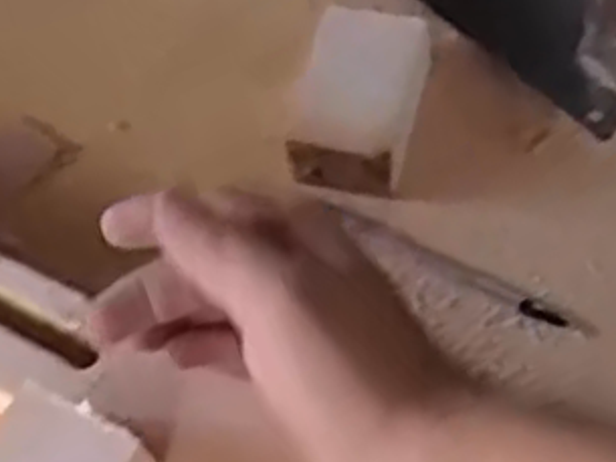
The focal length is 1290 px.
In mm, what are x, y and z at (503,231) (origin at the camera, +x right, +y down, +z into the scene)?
(91, 0, 601)

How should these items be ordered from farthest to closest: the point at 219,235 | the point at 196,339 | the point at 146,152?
1. the point at 146,152
2. the point at 196,339
3. the point at 219,235

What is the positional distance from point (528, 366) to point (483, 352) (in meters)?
0.021

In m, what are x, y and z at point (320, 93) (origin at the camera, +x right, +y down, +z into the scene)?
(0.006, -0.065, 0.615)

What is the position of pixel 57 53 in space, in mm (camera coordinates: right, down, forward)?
(-132, -94, 684)

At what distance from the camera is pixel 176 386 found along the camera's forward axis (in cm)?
49.3

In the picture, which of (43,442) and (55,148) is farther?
(55,148)

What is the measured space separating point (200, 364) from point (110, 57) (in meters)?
0.242

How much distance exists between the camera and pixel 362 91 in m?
0.607

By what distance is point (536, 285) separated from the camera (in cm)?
58.5

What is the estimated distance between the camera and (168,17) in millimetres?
686

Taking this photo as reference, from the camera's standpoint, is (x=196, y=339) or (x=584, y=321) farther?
(x=584, y=321)

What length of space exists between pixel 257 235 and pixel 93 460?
0.102 meters

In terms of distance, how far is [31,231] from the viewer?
618mm

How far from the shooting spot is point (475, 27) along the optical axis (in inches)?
25.24

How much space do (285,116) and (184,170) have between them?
5.5 centimetres

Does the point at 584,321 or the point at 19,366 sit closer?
the point at 19,366

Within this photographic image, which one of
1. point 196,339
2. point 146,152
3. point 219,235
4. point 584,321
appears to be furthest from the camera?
point 146,152

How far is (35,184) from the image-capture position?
0.634 meters

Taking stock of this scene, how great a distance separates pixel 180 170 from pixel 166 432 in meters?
0.169

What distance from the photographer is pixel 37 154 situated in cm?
64.3

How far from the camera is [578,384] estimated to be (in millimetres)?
565

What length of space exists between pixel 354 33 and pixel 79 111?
0.483 feet
